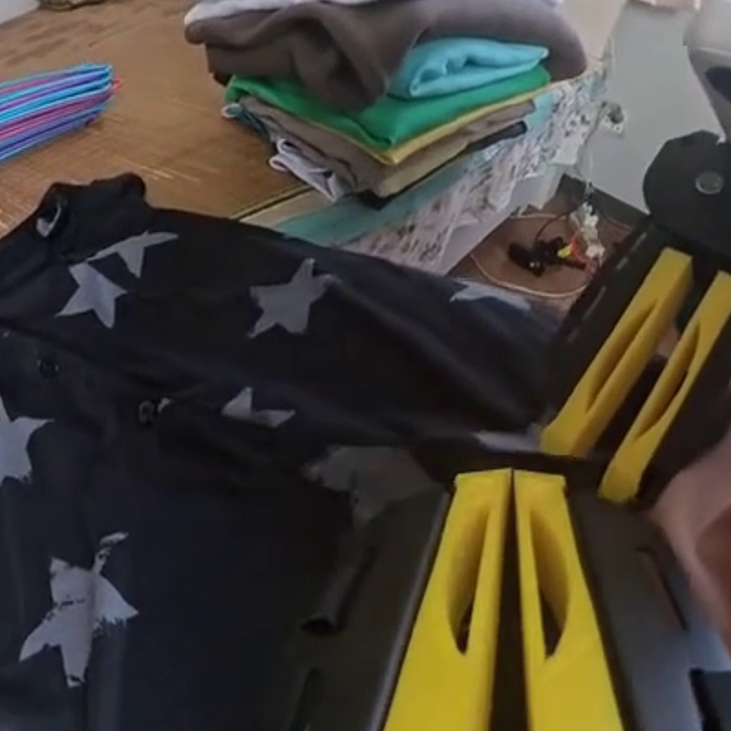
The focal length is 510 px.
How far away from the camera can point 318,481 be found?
0.405 m

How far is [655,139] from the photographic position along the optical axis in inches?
81.75

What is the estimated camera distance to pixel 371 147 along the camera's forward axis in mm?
747

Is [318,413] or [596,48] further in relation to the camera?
[596,48]

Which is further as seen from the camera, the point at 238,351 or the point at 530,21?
the point at 530,21

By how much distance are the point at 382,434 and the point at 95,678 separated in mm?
285

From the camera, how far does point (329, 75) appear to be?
2.093 feet

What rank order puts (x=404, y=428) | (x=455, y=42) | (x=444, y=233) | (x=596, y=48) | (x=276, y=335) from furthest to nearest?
(x=596, y=48), (x=444, y=233), (x=455, y=42), (x=276, y=335), (x=404, y=428)

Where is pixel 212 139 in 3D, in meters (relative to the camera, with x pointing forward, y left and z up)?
(1.035, 0.329, 0.463)

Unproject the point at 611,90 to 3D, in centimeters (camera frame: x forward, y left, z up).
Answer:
(210.9, -104.7, 135.7)

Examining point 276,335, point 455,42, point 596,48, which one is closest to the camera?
point 276,335

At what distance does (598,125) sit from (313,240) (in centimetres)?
202.4

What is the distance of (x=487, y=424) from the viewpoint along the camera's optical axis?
0.393 meters

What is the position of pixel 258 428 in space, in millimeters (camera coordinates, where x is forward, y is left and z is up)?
(477, 99, -54)

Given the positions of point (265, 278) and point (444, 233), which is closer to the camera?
point (265, 278)

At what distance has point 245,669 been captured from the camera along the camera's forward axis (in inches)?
11.23

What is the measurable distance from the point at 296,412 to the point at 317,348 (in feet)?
0.252

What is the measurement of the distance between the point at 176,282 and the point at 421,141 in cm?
41.1

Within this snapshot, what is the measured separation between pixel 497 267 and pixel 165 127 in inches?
55.31

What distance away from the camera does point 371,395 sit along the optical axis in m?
0.459

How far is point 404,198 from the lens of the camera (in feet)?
3.304

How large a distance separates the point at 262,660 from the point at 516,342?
0.323 m

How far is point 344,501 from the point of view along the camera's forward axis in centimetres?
37.5
